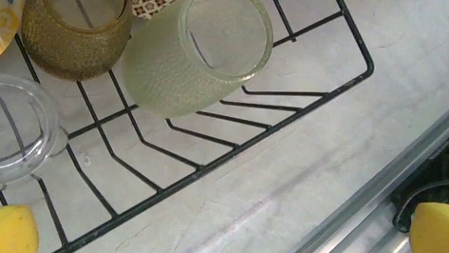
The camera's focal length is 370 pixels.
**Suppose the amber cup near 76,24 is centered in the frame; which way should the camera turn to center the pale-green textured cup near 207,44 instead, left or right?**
Right

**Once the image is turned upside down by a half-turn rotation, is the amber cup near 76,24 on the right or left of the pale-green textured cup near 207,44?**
Right

